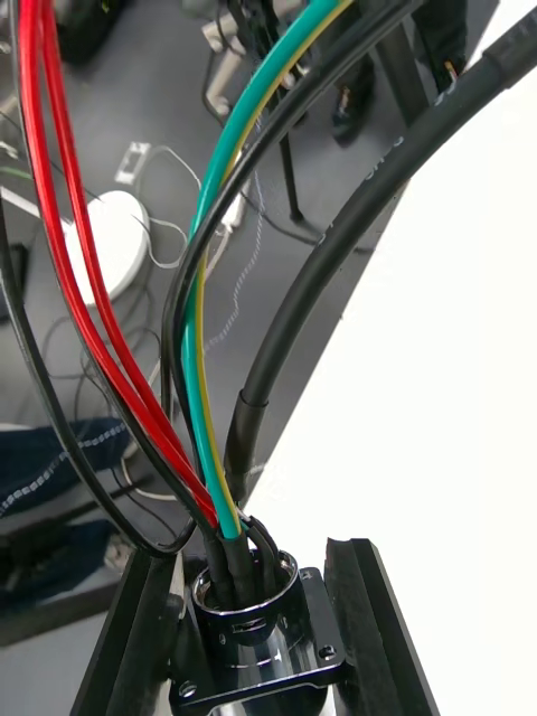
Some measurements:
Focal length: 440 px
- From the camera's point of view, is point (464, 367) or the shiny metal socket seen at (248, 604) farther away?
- Point (464, 367).
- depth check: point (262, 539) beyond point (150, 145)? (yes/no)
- No.
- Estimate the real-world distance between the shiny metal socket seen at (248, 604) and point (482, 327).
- Approximately 39.1 cm.
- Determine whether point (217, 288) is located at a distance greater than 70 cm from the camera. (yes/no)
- Yes.
